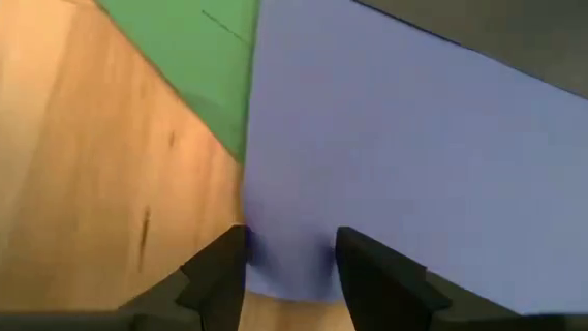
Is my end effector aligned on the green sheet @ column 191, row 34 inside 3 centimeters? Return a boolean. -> false
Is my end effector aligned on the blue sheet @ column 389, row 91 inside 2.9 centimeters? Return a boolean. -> false
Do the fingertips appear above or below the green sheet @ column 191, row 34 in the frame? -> below
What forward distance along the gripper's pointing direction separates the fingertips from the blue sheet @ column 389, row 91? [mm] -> around 41 millimeters
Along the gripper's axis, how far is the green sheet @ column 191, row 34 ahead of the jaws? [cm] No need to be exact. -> around 3 centimeters
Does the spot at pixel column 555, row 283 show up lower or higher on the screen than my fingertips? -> lower
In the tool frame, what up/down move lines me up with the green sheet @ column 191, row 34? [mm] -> 64 millimeters up
